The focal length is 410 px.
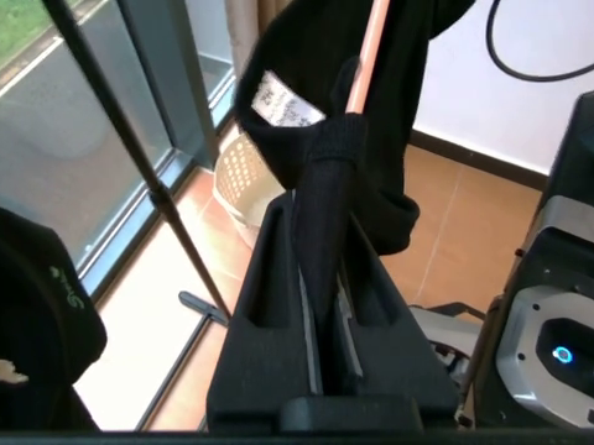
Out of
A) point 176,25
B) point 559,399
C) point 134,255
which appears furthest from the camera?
point 134,255

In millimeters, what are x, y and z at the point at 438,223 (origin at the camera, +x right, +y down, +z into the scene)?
(523, 1, 1520)

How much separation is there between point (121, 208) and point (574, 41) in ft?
4.96

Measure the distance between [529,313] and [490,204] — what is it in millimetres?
1212

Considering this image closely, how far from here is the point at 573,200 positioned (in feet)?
1.70

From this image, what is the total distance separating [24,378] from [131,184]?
1074 millimetres

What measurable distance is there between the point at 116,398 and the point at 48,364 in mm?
833

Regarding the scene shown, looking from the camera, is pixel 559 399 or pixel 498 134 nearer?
pixel 559 399

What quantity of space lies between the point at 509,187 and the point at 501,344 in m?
1.33

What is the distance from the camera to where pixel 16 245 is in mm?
549

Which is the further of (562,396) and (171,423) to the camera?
(171,423)

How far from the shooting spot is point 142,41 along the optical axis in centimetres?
115.2

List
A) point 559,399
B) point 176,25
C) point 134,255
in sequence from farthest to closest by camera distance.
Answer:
point 134,255 → point 176,25 → point 559,399

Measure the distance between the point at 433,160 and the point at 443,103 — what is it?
0.812ft

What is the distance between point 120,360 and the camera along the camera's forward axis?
1.26 m

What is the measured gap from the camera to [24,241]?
0.58 metres

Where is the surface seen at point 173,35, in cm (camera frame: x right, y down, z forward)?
(-33.6, -51.1, 107.4)

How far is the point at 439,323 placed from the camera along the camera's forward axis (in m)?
1.11

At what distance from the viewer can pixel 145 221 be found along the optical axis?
144.7 centimetres

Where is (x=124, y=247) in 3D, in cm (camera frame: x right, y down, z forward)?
(-61.3, 8.9, 139.4)

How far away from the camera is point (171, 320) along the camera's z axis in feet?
4.36

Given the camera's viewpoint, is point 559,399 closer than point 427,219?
Yes

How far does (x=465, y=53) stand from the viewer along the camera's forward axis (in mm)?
1317
